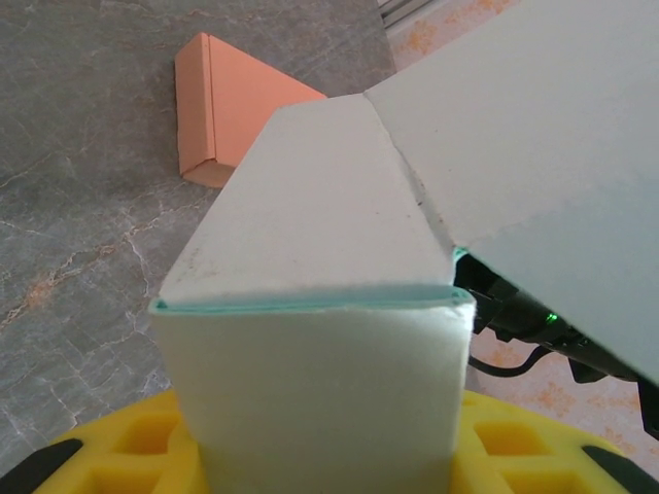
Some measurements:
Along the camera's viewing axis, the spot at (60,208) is two hundred forty-two millimetres out.
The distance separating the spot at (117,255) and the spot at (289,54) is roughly three hundred two millimetres.
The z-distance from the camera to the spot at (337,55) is five hundred twenty-two millimetres.
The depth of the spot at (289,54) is four hundred forty-six millimetres.
